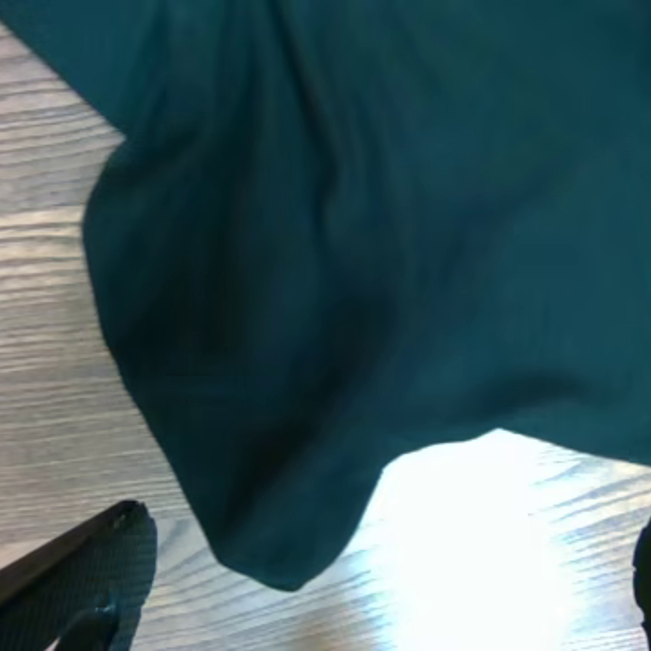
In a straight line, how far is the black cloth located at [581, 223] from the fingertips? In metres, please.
I'd put it at 0.217 metres.
